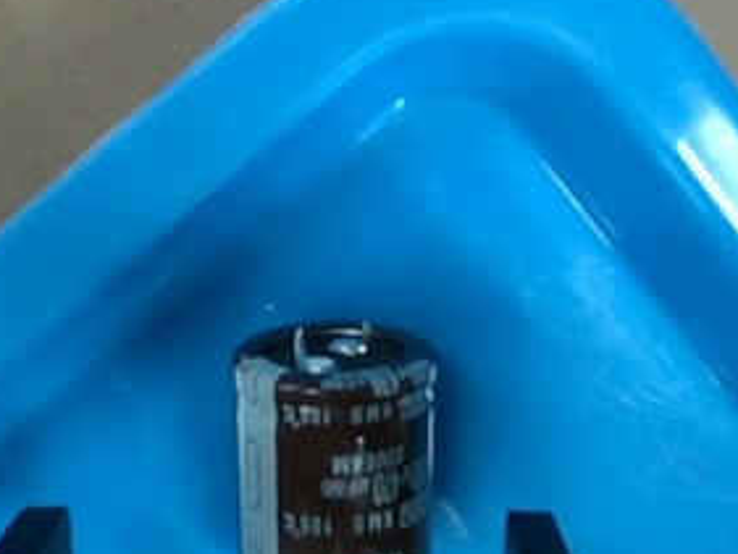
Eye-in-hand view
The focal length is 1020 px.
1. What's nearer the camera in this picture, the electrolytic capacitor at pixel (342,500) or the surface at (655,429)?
the electrolytic capacitor at pixel (342,500)
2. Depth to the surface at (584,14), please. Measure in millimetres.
126 mm
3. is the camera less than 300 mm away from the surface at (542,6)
yes
